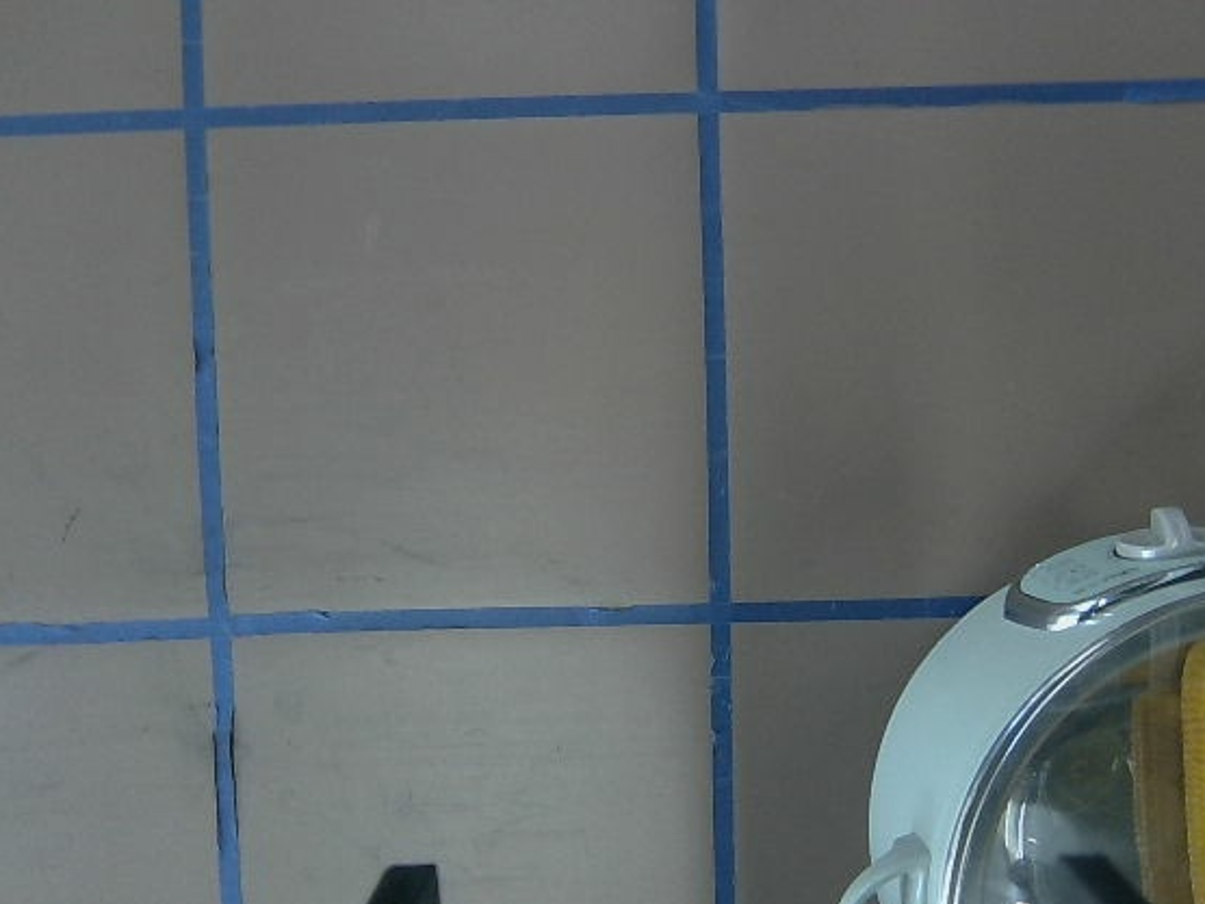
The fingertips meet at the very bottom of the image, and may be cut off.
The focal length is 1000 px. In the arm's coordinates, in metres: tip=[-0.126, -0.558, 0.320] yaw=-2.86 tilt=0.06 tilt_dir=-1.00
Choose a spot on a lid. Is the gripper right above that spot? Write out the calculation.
Lid: pixel (1182, 753)
Going straight down, the gripper lands at: (699, 614)
Offset right in the image ≈ 0.196 m
Offset up in the image ≈ -0.049 m
Image right, in the arm's axes = (cos(yaw), sin(yaw)) = (cos(-2.86), sin(-2.86)) = (-0.961, -0.278)
Image up, in the arm's axes = (-sin(yaw), cos(yaw)) = (0.278, -0.961)
Move = offset right × image right + offset up × image up = 0.196 × (-0.961, -0.278) + (-0.049) × (0.278, -0.961) = (-0.202, -0.007) m
New position = tip + move = (-0.126, -0.558) + (-0.202, -0.007) = (-0.328, -0.565) m
Length of the move = √((-0.202)² + (-0.007)²) = 0.202 m
Lined up (within 0.02 m)? 0.202 ≥ 0.02, so no
